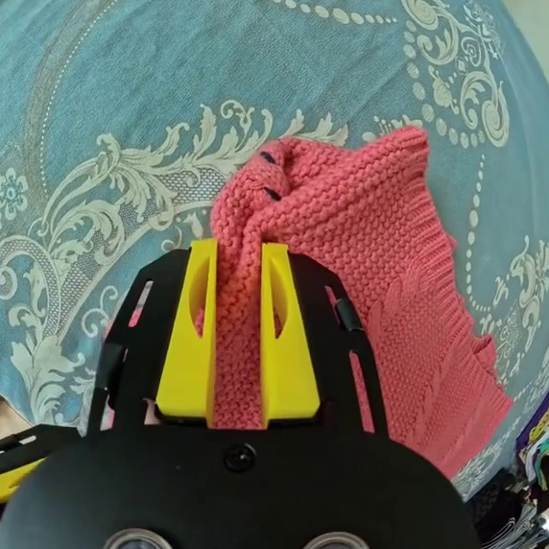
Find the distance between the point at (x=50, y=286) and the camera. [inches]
Around 6.6 inches.
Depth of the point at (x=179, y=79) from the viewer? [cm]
It's roughly 16.7 centimeters from the lens.
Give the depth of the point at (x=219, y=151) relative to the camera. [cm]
18.7 centimeters, roughly.
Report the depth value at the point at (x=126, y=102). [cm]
That's 15.9 centimeters.
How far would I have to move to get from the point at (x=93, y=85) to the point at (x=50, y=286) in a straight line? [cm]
The distance is about 16.7 centimeters.
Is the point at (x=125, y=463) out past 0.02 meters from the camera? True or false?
True.
